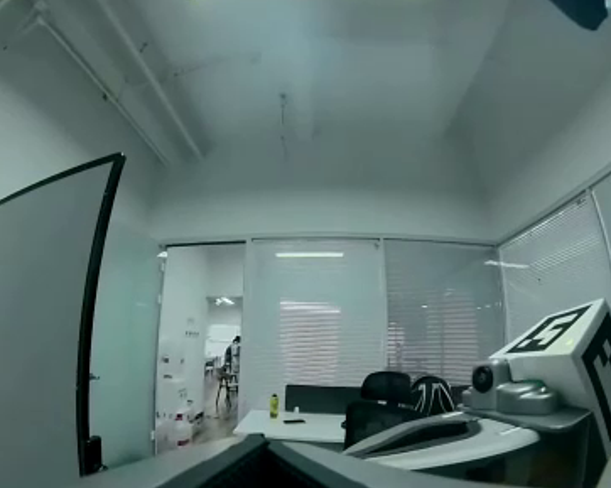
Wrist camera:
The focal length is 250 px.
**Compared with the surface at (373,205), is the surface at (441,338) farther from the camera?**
no

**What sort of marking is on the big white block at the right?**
It has bold black-and-white square markings, like a printed tag.

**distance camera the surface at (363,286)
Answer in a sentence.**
The surface at (363,286) lies at roughly 7.6 ft from the camera.

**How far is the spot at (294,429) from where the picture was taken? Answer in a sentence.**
From the viewpoint of this photo, the spot at (294,429) is 4.8 ft away.

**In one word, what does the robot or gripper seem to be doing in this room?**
Unclear

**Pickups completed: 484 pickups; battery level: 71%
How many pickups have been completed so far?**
484 pickups have been completed.

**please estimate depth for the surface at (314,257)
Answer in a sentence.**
The camera is separated from the surface at (314,257) by 8.0 ft.

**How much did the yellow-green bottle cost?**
Can't tell from the photo

